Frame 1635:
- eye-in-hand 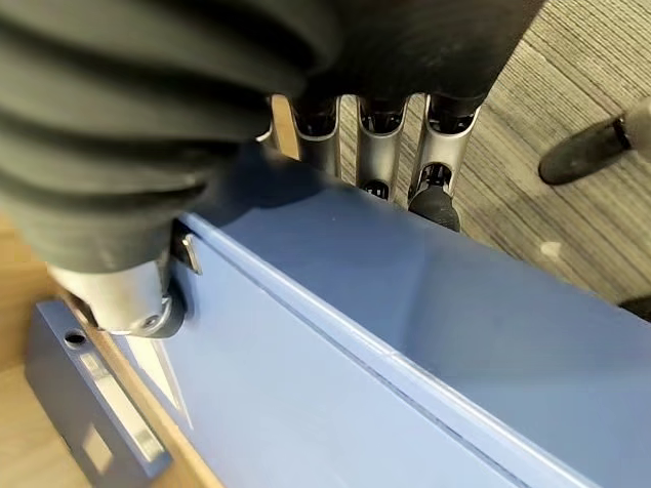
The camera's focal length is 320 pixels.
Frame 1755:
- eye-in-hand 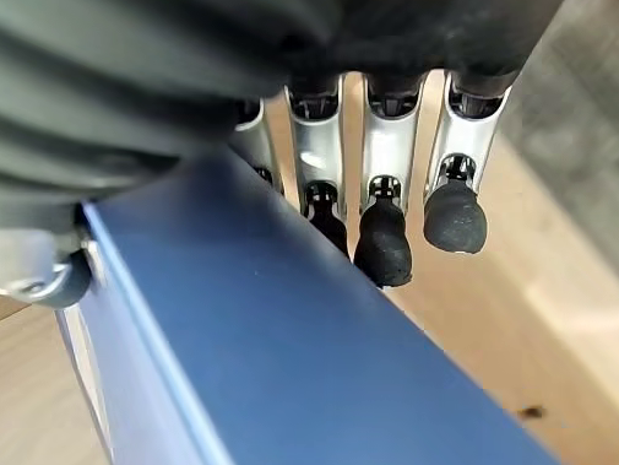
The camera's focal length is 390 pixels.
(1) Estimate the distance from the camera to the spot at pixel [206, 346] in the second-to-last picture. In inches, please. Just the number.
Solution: 4.6
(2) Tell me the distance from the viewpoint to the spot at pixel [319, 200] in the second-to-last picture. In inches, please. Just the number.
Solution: 3.9
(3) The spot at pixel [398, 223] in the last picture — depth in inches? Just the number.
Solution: 5.1
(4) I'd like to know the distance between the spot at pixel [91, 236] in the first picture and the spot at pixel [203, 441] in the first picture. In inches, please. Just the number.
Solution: 6.8
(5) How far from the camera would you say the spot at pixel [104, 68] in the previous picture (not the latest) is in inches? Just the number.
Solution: 1.9
